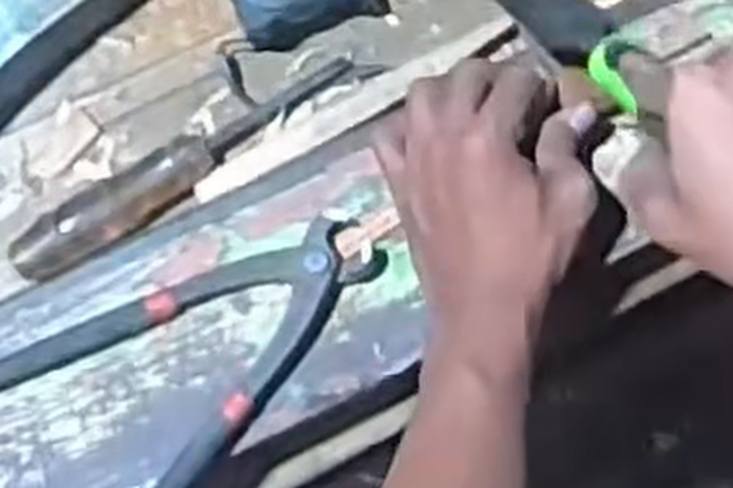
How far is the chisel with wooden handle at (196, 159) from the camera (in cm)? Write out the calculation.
Endpoints: (9, 260), (355, 69)
True size ≈ 20.7 cm
Size in the image = √((355 - 9)² + (260 - 69)²) = 395 px
Focal length ≈ 1260 px
Depth = focal length × true size / size in the image = 1260 × 20.7 / 395 = 66.0 cm
